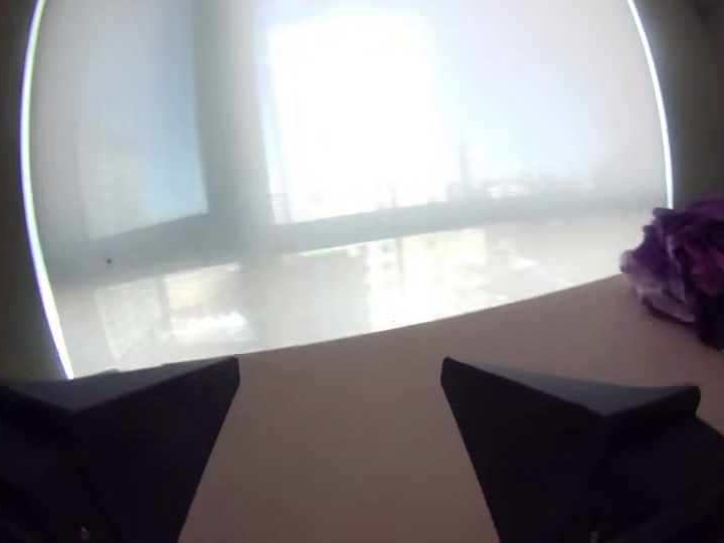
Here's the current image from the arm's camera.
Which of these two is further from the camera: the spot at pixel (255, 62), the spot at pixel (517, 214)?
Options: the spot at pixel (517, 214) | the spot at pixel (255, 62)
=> the spot at pixel (517, 214)
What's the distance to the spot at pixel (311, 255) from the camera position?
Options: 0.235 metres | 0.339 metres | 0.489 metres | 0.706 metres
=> 0.706 metres
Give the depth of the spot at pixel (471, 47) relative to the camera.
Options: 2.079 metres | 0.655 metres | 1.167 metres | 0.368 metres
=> 0.655 metres
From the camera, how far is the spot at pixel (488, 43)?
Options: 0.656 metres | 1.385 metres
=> 0.656 metres
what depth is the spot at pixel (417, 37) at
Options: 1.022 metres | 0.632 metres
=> 0.632 metres
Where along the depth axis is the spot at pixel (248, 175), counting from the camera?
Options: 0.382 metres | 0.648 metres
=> 0.648 metres
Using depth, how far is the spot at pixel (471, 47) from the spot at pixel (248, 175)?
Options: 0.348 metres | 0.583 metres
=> 0.583 metres
